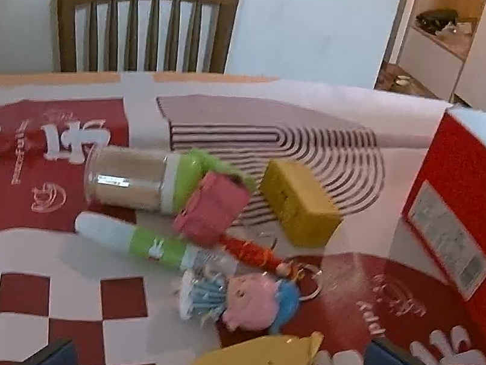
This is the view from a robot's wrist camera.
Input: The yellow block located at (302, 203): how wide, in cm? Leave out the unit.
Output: 4.2
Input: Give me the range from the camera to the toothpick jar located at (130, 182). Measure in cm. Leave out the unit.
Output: 31.1
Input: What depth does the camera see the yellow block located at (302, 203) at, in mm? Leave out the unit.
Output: 313
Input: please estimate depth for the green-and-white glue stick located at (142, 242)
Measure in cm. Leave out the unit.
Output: 28.6
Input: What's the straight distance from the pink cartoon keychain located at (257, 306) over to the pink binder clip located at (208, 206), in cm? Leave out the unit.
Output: 8.1
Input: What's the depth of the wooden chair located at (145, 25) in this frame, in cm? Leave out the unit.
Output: 106.1
